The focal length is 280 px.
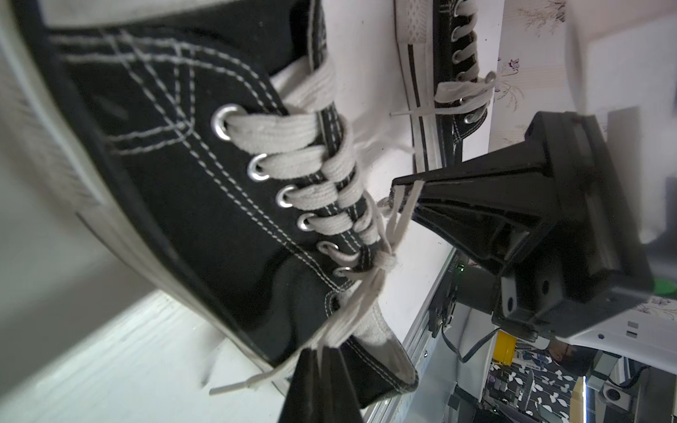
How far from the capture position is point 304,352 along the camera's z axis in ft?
0.297

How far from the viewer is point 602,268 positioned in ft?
0.423

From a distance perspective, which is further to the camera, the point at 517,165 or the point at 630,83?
the point at 517,165

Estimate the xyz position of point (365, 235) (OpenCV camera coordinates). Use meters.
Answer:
(0.011, 0.009, 0.114)

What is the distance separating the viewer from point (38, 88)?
1.79 inches

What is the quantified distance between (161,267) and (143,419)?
6.9 cm

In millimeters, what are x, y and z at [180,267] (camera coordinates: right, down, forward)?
(-46, 15, 79)

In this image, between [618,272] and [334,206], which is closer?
[334,206]

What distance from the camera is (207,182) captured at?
0.245 ft

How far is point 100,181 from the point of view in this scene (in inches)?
2.31

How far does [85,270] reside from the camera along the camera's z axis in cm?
7.9

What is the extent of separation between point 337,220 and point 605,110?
9.7cm

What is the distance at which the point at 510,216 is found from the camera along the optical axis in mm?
152

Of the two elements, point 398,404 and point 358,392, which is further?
point 398,404

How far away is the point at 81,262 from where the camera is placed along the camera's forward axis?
0.078 m

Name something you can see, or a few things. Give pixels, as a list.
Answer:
- lace (354, 302)

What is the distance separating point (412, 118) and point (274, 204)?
18.8 cm

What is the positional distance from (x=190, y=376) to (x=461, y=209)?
0.517 feet
